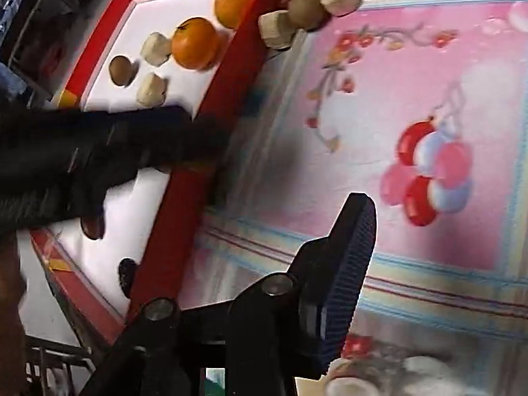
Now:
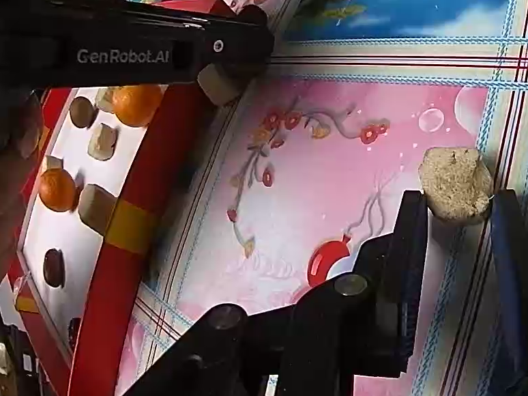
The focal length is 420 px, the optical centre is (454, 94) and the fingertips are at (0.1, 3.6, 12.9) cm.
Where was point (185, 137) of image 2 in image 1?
[253, 68]
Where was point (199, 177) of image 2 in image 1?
[270, 100]
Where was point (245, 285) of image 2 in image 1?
[334, 176]
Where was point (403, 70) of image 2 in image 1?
out of view
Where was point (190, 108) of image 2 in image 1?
[258, 43]
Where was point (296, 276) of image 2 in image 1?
[386, 157]
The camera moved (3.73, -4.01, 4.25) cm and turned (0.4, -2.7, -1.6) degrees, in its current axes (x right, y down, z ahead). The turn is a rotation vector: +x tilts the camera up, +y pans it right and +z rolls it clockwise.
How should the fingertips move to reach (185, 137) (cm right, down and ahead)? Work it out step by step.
Match in image 1: (253, 68)
Lens distortion: too large to triangulate
Estimated depth ≈ 19.2 cm
Right of the camera ≈ -14.6 cm
Down from the camera ≈ 2.3 cm
Offset = (right, down, depth) − fingertips = (-14.6, 2.3, 19.2) − (0.1, 3.6, 12.9) = (-14.7, -1.3, 6.3) cm
Would closing now pinch that exact spot? no
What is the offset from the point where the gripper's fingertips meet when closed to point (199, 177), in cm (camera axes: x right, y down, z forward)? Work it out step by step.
Match in image 1: (270, 100)
Lens distortion: too large to triangulate
Estimated depth ≈ 18.2 cm
Right of the camera ≈ -13.0 cm
Down from the camera ≈ 4.2 cm
Offset = (right, down, depth) − fingertips = (-13.0, 4.2, 18.2) − (0.1, 3.6, 12.9) = (-13.1, 0.6, 5.3) cm
Would closing now pinch that exact spot? no
